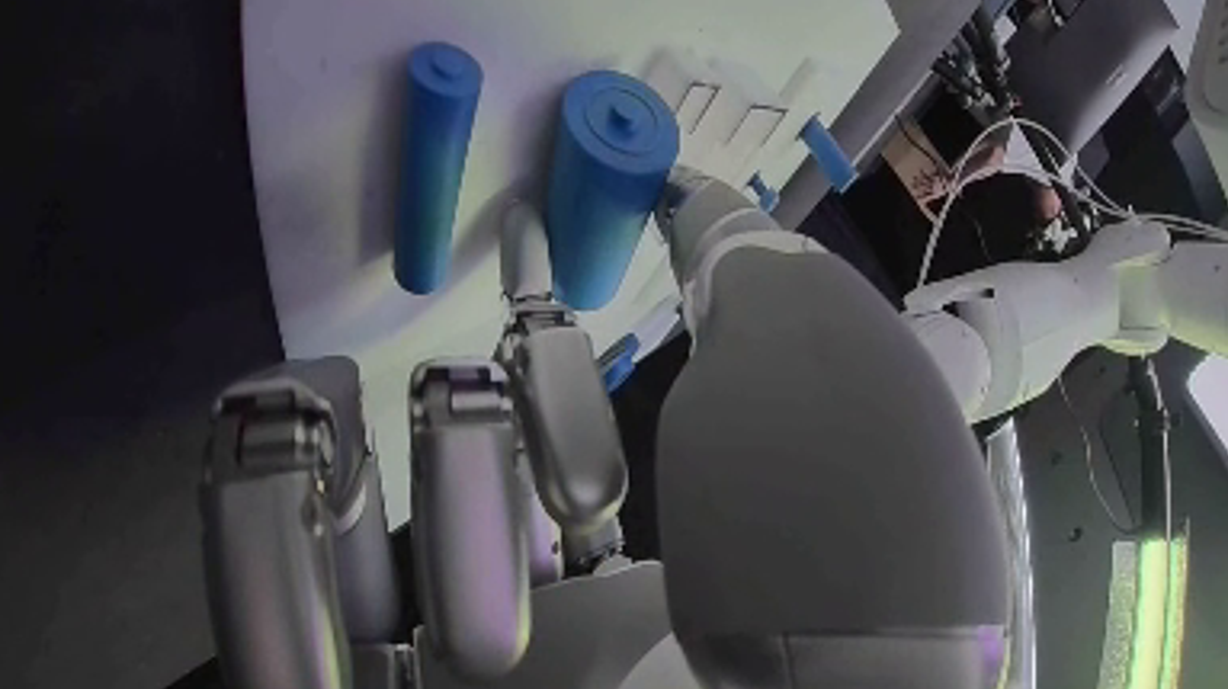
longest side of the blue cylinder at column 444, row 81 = 4.9 cm.
